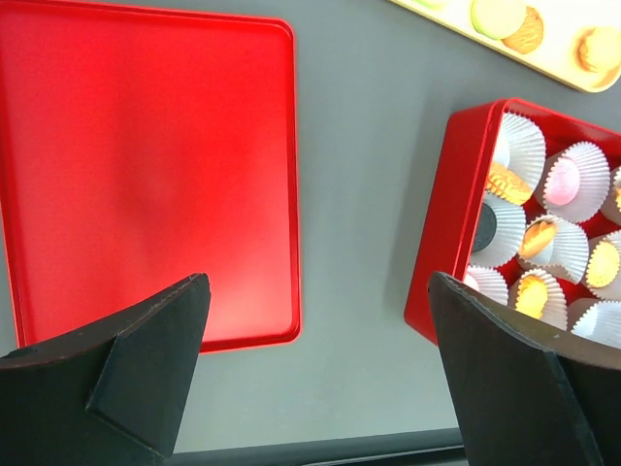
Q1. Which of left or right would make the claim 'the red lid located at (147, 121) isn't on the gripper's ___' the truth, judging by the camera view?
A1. right

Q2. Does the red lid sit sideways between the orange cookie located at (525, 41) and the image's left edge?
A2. yes

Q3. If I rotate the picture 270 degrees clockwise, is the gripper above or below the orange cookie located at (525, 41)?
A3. below

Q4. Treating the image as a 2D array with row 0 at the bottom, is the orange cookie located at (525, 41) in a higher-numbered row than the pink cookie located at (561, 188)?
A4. yes

